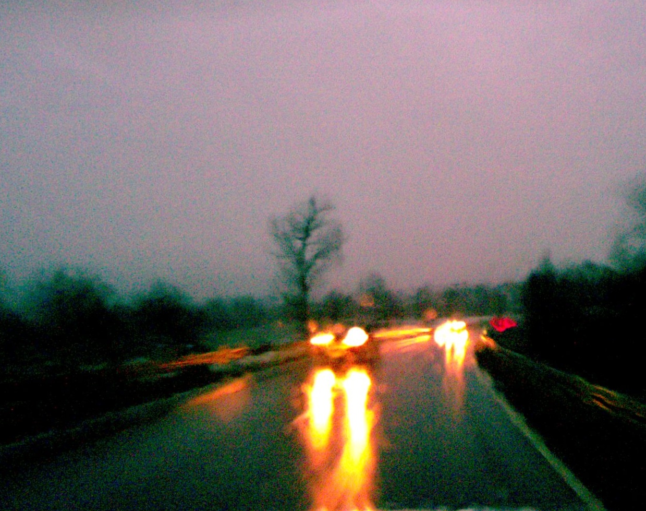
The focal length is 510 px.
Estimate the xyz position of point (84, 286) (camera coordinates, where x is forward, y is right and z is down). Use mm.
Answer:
(21194, -8844, 1352)

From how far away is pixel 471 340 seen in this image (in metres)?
24.0

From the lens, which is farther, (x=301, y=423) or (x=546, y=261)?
(x=546, y=261)

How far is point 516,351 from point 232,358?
8202 mm

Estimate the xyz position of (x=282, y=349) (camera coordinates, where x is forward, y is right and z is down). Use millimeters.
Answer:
(20241, -1444, 3743)

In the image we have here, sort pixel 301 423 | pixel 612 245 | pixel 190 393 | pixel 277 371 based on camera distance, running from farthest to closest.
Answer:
pixel 277 371 > pixel 612 245 > pixel 190 393 > pixel 301 423

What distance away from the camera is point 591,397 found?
17.9 feet

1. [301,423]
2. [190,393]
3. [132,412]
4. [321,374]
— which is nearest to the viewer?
[301,423]

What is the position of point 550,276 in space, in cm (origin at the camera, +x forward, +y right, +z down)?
(3585, 1717, 156)

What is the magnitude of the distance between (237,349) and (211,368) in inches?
44.6

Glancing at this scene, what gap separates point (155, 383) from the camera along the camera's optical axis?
41.5ft

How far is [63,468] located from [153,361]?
589cm

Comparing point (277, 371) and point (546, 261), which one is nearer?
point (277, 371)

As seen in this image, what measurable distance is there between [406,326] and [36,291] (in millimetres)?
33742

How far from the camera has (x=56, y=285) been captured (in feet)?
69.1

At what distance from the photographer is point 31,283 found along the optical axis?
69.6ft

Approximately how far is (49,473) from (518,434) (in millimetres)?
5457

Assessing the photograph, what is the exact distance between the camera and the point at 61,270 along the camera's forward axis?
69.3ft

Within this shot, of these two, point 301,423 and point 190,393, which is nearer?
point 301,423

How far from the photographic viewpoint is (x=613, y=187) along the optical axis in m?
10.7

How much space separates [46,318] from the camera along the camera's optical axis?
20799mm

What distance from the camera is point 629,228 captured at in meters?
11.9

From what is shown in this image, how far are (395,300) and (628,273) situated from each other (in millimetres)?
50745
